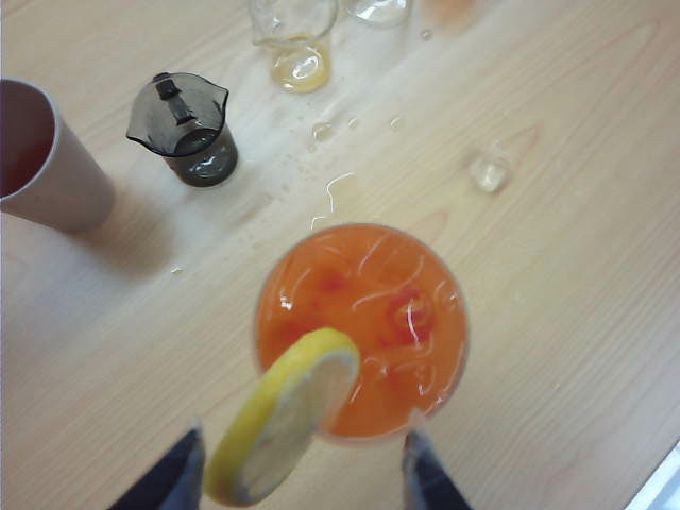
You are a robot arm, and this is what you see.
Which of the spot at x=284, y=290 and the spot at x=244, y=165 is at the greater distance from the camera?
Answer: The spot at x=244, y=165.
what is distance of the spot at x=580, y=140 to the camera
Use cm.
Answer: 38 cm.
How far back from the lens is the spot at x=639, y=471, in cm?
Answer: 32 cm.
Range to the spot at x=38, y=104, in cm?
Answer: 29 cm.
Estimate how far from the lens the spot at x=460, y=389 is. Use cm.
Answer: 33 cm.
